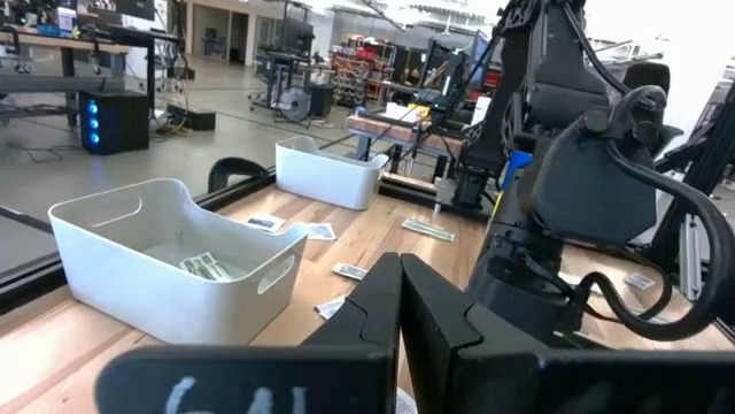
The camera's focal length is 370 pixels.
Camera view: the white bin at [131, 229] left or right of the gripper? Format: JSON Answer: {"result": "left"}
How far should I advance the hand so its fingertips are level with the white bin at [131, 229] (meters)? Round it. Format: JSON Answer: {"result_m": 0.26}
